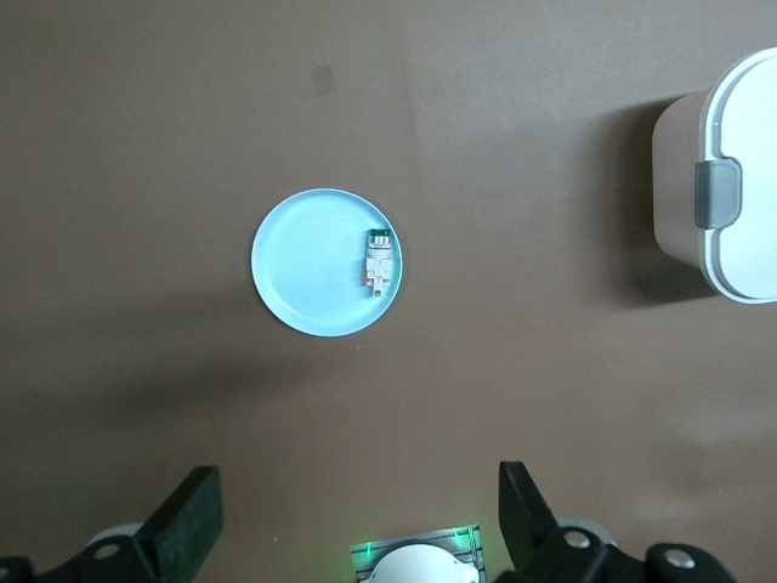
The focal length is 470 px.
Q: What is the depth value of the light blue plate at 308,254?
A. 24.4cm
B. 37.9cm
C. 58.7cm
A: C. 58.7cm
Q: Do you know how wide the light blue plate at 308,254 is?
A. 18.4cm
B. 9.1cm
A: A. 18.4cm
